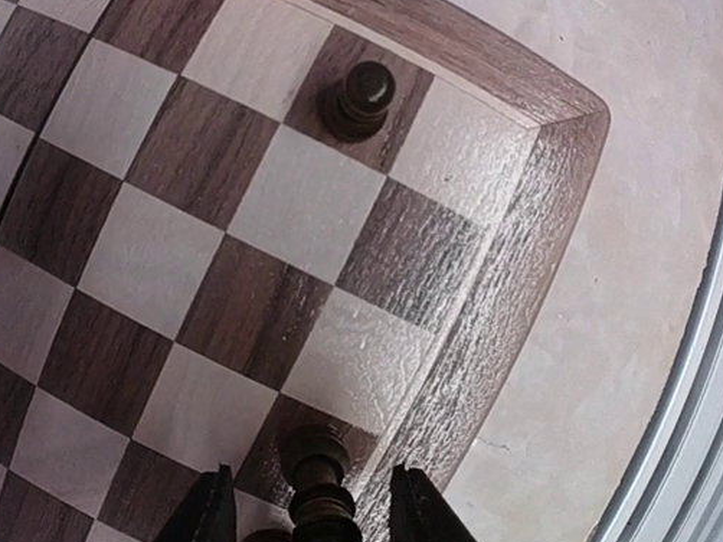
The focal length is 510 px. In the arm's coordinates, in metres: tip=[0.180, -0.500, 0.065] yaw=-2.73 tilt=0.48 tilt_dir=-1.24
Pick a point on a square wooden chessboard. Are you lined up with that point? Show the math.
Square wooden chessboard: at (133, 255)
Spot straight below the gripper: (312, 492)
Offset right in the picture ~ -0.042 m
Offset up in the picture ~ 0.049 m
Picture right, in the arm's axes = (cos(yaw), sin(yaw)) = (cos(-2.73), sin(-2.73)) = (-0.916, -0.400)
Picture up, in the arm's axes = (-sin(yaw), cos(yaw)) = (0.400, -0.916)
Move = offset right * picture right + offset up * picture up = -0.042 * (-0.916, -0.400) + 0.049 * (0.400, -0.916) = (0.058, -0.028) m
Goal = tip + move = (0.180, -0.500) + (0.058, -0.028) = (0.238, -0.528) m
Length of the move = sqrt(0.058**2 + (-0.028)**2) = 0.064 m
Lined up (within 0.02 m)? 0.064 >= 0.02, so no
